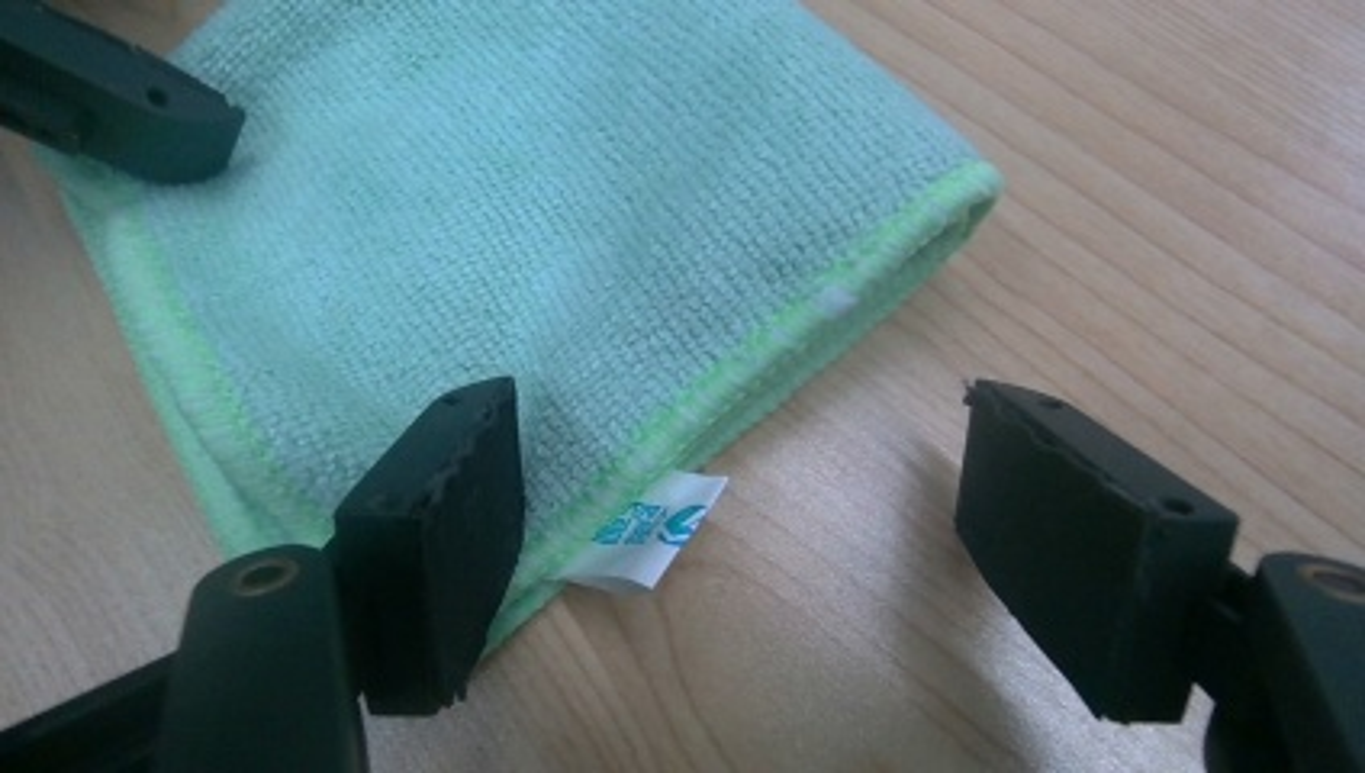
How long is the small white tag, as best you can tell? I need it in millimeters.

19 millimeters

